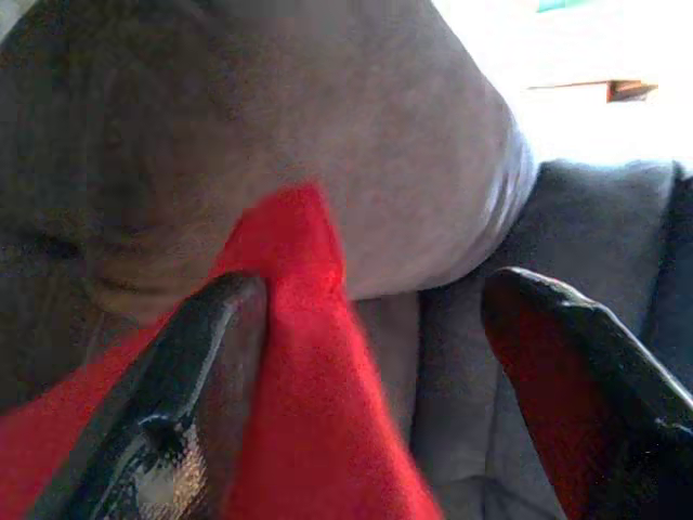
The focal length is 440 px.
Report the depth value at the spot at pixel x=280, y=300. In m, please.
0.102
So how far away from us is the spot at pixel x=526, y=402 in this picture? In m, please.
0.085
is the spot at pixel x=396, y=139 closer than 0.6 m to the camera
yes
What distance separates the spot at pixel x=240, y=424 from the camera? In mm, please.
81
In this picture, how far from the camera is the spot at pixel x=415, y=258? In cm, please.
42.8
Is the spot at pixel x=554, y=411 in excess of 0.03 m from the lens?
yes
